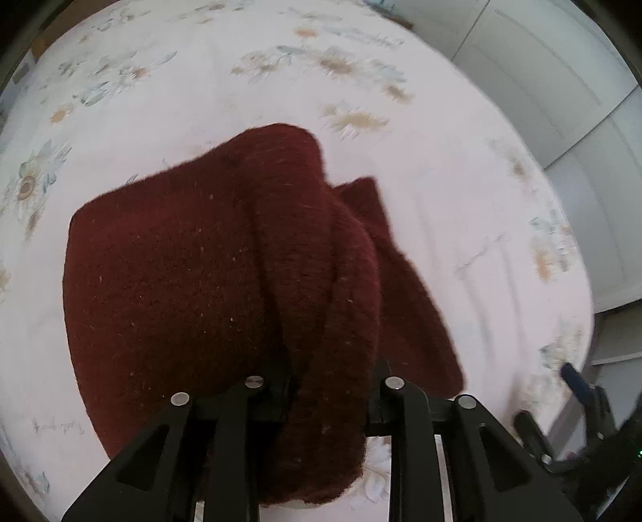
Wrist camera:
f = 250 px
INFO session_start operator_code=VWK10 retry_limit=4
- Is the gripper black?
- Yes, it is.
- Which of the surface at (182,344) or the surface at (430,368) is the shorter distance from the camera?
- Pretty sure it's the surface at (182,344).
- Please report the distance between the lens and the dark red knit garment at (200,281). Give it in centimeters.
- Maybe 10.5cm.
- I want to know how far the floral bedspread at (461,200) is from the camera. Give it in centimeters.
- 25.4cm, roughly.
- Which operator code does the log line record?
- VWK10
- Given the surface at (155,192) and the surface at (177,378), return the one farther from the camera.
- The surface at (155,192) is the farther one.
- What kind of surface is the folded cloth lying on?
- A pale fabric with a floral print
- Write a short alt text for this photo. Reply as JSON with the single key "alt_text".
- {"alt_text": "A black two-jawed gripper at a folded dark red cloth, seen from above"}
